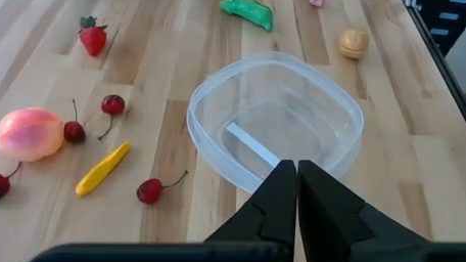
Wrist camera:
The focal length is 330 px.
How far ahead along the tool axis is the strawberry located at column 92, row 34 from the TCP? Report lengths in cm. About 33.6 centimetres
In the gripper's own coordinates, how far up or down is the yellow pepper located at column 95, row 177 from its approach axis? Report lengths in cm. Down 10.7 centimetres
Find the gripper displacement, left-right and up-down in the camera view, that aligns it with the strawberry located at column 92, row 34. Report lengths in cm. Left 24.1 centimetres; up 1.5 centimetres
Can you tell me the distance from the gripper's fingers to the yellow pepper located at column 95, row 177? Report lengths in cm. About 28.1 centimetres
